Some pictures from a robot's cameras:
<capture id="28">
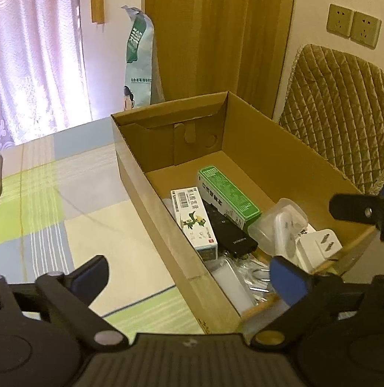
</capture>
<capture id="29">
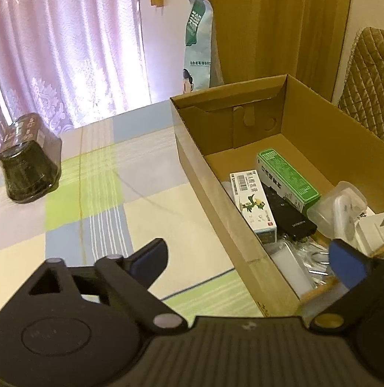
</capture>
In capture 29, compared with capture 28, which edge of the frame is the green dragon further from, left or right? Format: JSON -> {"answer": "left"}
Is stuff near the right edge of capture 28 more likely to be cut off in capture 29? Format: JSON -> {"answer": "yes"}
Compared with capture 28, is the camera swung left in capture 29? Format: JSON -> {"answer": "yes"}
